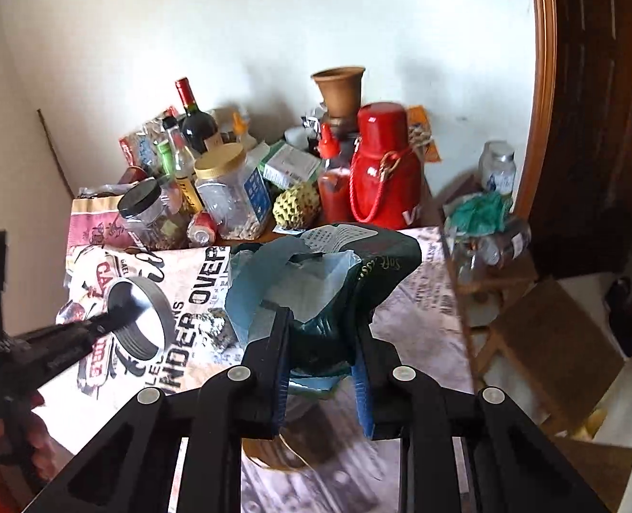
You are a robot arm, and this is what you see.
Q: How far does the clay pot at pixel (339,87) lie from the point of view of this shot? I need it in centimetres.
A: It's about 38.1 cm away.
Q: How far does the tin at pixel (143,317) lie from the point of view of this shot? I need it in centimetres.
A: It's about 21.5 cm away.
Q: How far does point (118,39) lie from the point of view of this shot? I need it in centimetres.
A: It's about 47.8 cm away.
Q: How far does point (336,442) lie from the point of view of this shot? I need it in centimetres.
A: It's about 26.5 cm away.
